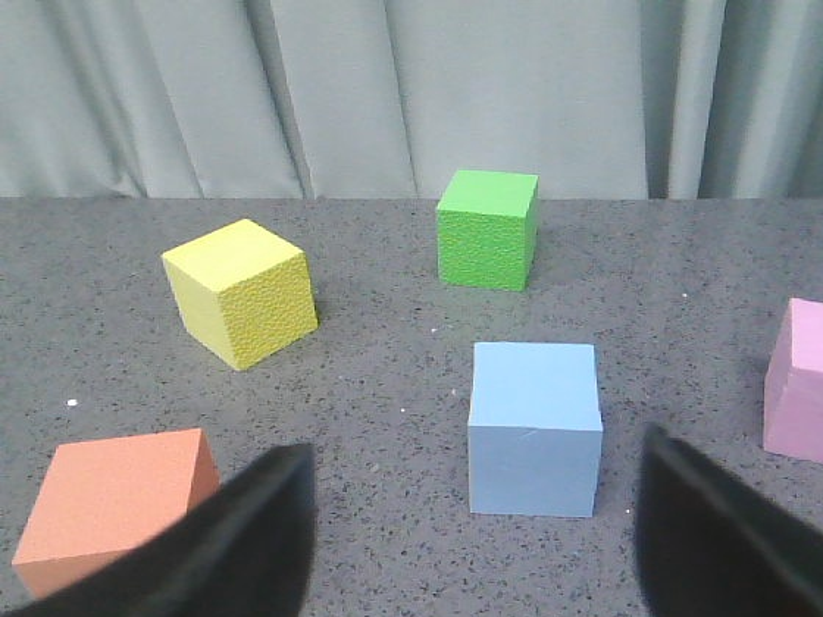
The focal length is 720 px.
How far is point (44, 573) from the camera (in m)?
0.269
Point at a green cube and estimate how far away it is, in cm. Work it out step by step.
Location: (488, 213)
Endpoints: (480, 287), (491, 173)
Size in the image = √((491 − 480)² + (287 − 173)²) = 115 px
Real size ≈ 8.1 cm
Depth = focal length × real size / size in the image = 720 × 8.1 / 115 = 50.7 cm
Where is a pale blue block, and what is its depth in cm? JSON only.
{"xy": [534, 426], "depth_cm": 31.6}
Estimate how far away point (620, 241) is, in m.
0.553
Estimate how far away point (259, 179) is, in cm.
61.1
